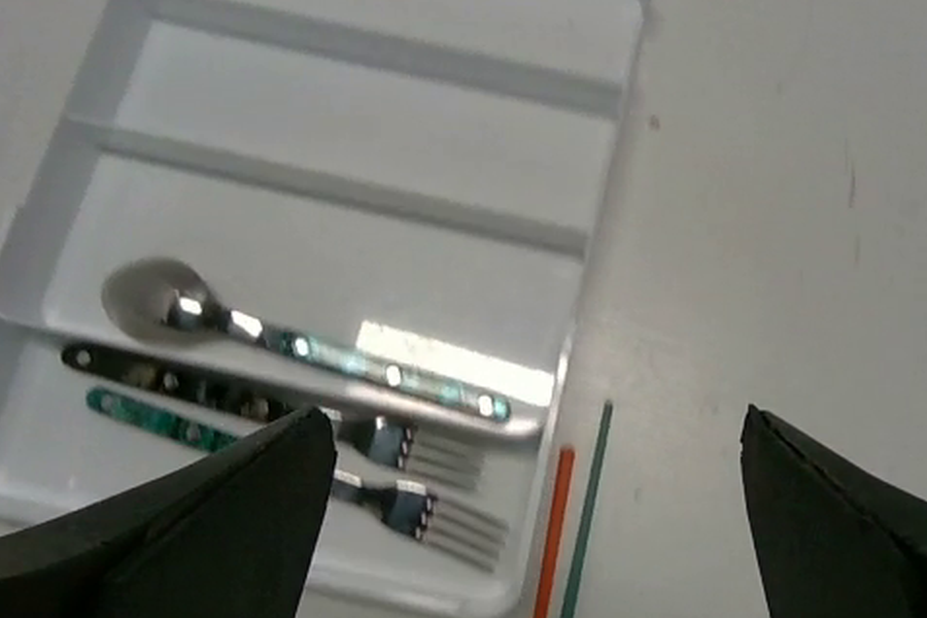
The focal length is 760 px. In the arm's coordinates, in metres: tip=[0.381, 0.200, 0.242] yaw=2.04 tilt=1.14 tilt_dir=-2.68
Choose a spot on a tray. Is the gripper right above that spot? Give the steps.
Tray: at (344, 103)
Going straight down, the gripper lands at: (548, 495)
Gap right in the image ~ -0.111 m
Gap up in the image ~ 0.203 m
Image right, in the arm's axes = (cos(yaw), sin(yaw)) = (cos(2.04), sin(2.04)) = (-0.452, 0.892)
Image up, in the arm's axes = (-sin(yaw), cos(yaw)) = (-0.892, -0.452)
Move = gap right * image right + gap up * image up = -0.111 * (-0.452, 0.892) + 0.203 * (-0.892, -0.452) = (-0.131, -0.191) m
Target = tip + move = (0.381, 0.200) + (-0.131, -0.191) = (0.250, 0.009) m
Distance to move = sqrt((-0.131)**2 + (-0.191)**2) = 0.232 m
Lined up (within 0.02 m)? 0.232 >= 0.02, so no
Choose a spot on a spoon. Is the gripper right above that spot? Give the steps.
Spoon: at (154, 298)
Going straight down, the gripper lands at: (548, 495)
Gap right in the image ~ -0.194 m
Gap up in the image ~ 0.092 m
Image right, in the arm's axes = (cos(yaw), sin(yaw)) = (cos(2.04), sin(2.04)) = (-0.452, 0.892)
Image up, in the arm's axes = (-sin(yaw), cos(yaw)) = (-0.892, -0.452)
Move = gap right * image right + gap up * image up = -0.194 * (-0.452, 0.892) + 0.092 * (-0.892, -0.452) = (0.006, -0.215) m
Target = tip + move = (0.381, 0.200) + (0.006, -0.215) = (0.387, -0.015) m
Distance to move = sqrt(0.006**2 + (-0.215)**2) = 0.215 m
Lined up (within 0.02 m)? 0.215 >= 0.02, so no
